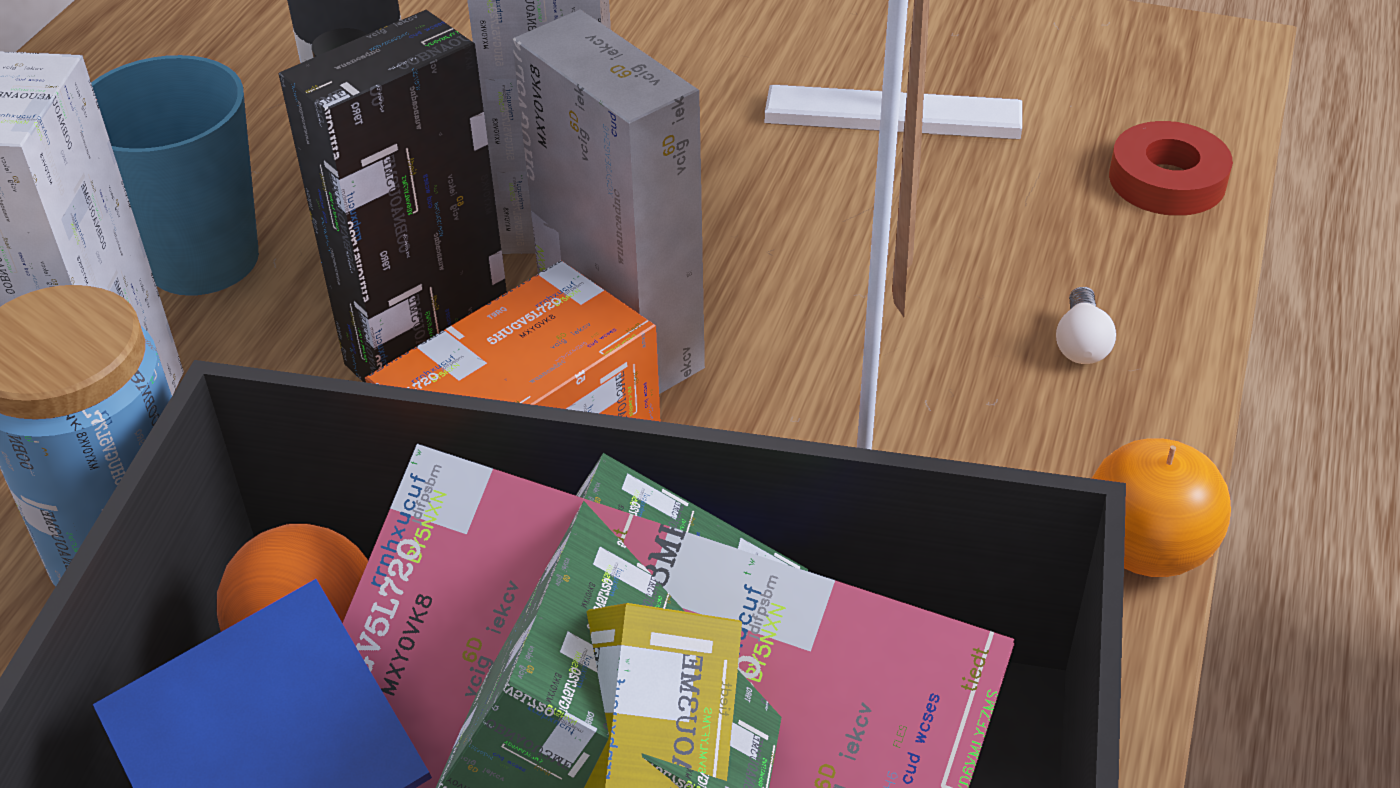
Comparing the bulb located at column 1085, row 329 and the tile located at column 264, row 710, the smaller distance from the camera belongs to the tile.
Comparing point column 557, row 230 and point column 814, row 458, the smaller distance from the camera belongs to point column 814, row 458.
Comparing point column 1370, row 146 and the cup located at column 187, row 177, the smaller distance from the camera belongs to the cup located at column 187, row 177.
